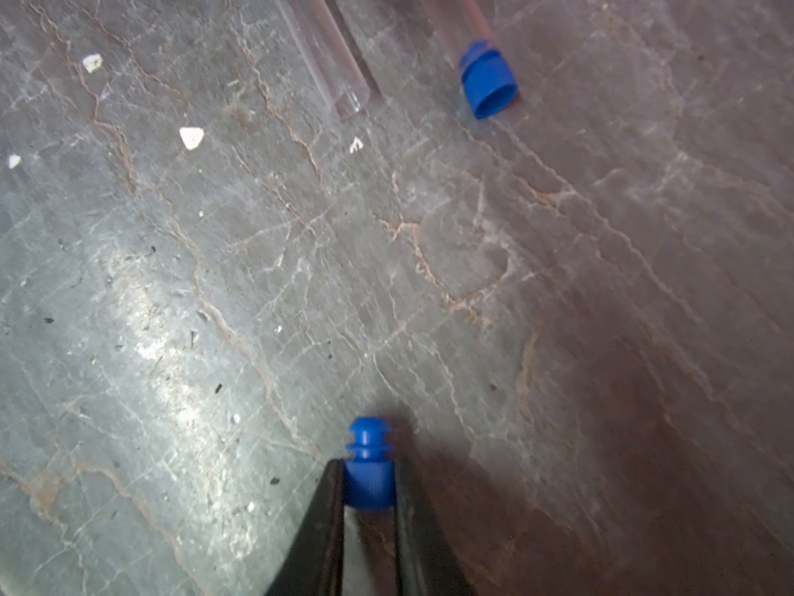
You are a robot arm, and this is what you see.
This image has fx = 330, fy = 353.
To pick up the small bright blue ribbed stopper, how wide is it across, in centimetres?
1.3
Guess how far the small bright blue ribbed stopper is from the lens. [centimetres]
8.7
